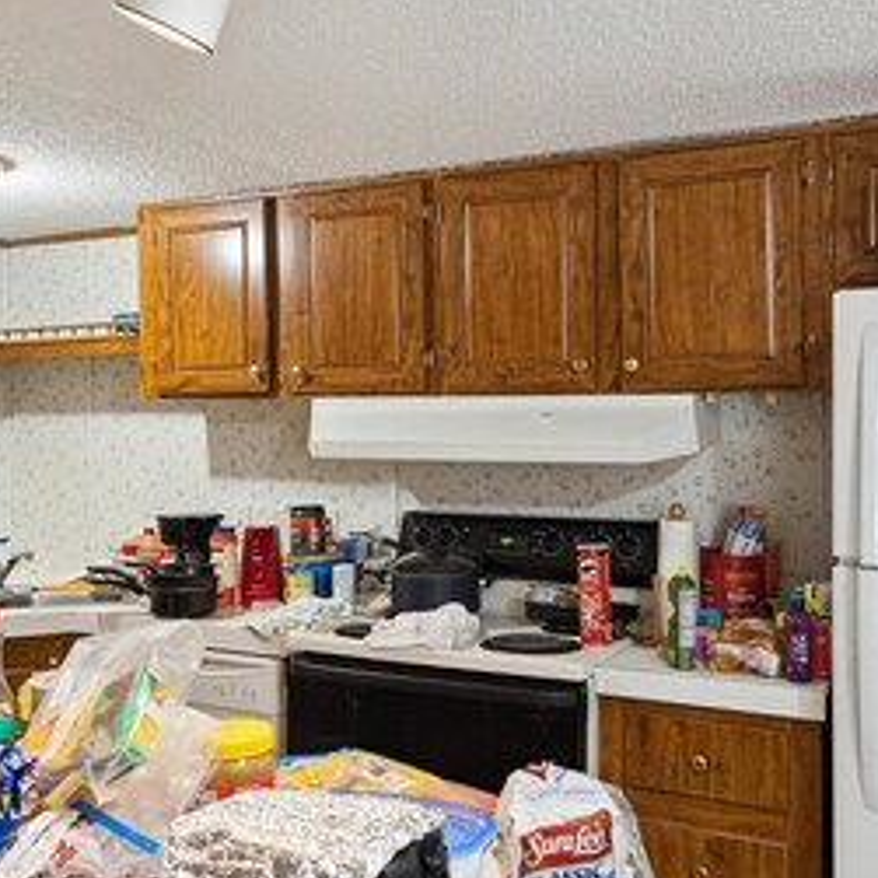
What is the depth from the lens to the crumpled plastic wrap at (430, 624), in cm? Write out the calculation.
Edges: (371, 626), (480, 626)
Physical size across the view ≈ 28.4 cm
Apparent size = 480 − 371 = 109 px
Focal length ≈ 1040 px
Distance from the camera = focal length × physical size / apparent size = 1040 × 28.4 / 109 = 271.0 cm
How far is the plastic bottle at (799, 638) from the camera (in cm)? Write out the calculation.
Edges: (799, 585), (799, 682)
Physical size across the view ≈ 21.5 cm
Apparent size = 682 − 585 = 97 px
Distance from the camera = focal length × physical size / apparent size = 1040 × 21.5 / 97 = 230.5 cm
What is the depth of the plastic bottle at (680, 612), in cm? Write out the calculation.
Edges: (683, 567), (681, 670)
Physical size across the view ≈ 24.7 cm
Apparent size = √((683 − 681)² + (670 − 567)²) = 103 px
Distance from the camera = focal length × physical size / apparent size = 1040 × 24.7 / 103 = 249.4 cm
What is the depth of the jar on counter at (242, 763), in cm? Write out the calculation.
Edges: (237, 717), (237, 793)
Physical size across the view ≈ 9.4 cm
Apparent size = 793 − 717 = 76 px
Distance from the camera = focal length × physical size / apparent size = 1040 × 9.4 / 76 = 128.6 cm
